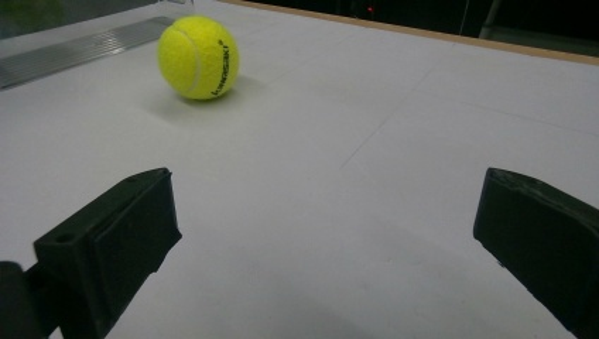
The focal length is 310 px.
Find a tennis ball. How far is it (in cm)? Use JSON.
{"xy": [198, 54], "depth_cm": 22.9}
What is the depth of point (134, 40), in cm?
39.2
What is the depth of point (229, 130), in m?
0.233
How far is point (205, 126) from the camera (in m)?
0.238
